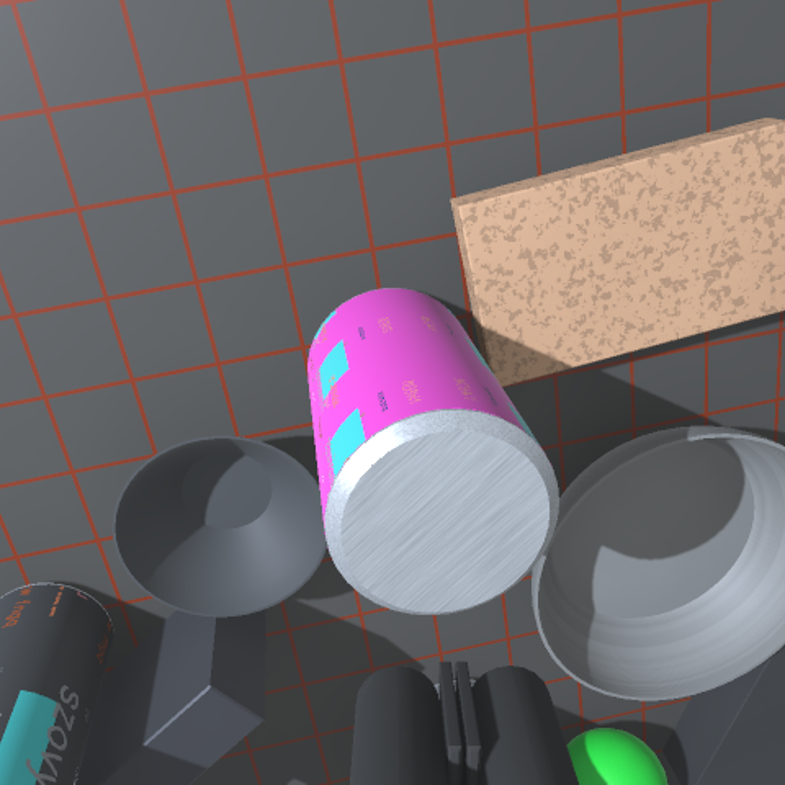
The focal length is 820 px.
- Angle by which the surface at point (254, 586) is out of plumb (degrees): 33
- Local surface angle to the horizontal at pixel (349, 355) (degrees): 90
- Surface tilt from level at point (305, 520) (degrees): 55
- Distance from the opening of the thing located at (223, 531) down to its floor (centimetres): 3.0
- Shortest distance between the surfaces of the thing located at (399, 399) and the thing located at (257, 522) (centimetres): 1.2
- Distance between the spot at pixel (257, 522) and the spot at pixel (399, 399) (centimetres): 14.7
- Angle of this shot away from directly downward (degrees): 25
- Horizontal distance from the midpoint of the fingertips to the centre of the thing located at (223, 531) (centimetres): 8.6
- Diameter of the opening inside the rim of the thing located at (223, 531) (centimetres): 7.9
